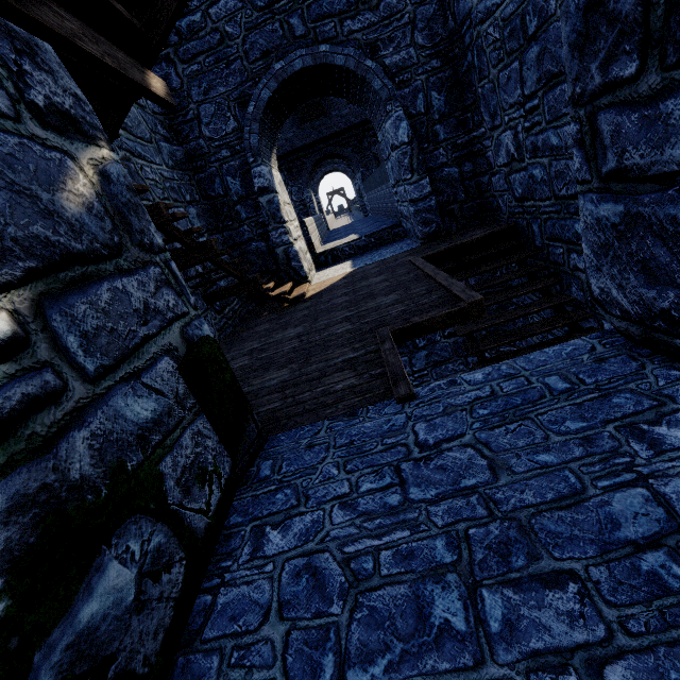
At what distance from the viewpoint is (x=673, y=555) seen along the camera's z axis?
3.82 ft

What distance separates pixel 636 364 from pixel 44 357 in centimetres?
303

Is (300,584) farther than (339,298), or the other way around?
(339,298)

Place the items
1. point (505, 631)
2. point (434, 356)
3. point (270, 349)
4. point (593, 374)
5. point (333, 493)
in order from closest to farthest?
1. point (505, 631)
2. point (333, 493)
3. point (593, 374)
4. point (270, 349)
5. point (434, 356)

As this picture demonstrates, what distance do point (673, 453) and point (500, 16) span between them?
647 centimetres

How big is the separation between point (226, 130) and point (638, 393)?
8.24m

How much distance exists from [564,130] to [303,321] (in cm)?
450

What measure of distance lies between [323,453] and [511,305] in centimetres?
742

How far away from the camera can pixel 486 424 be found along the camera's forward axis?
205 centimetres

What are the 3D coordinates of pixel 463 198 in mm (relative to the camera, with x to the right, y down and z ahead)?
(2812, -3222, 7723)

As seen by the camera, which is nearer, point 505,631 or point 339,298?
point 505,631

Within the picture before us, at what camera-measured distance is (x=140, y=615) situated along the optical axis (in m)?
1.34

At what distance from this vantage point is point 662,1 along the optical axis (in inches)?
55.7

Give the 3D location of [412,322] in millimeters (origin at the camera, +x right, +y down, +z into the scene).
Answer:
(808, -195, 3773)

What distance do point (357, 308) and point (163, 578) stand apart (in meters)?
4.08

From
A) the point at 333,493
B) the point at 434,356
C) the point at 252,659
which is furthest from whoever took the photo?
the point at 434,356

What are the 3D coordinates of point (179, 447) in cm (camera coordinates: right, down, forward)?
(-88, 59, 186)

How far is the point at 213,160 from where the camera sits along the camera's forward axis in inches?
293

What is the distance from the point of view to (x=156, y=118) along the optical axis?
265 inches

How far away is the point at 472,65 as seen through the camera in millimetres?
6324

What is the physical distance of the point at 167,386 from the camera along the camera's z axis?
1936mm

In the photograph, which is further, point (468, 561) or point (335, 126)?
point (335, 126)

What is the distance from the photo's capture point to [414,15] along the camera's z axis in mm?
6547
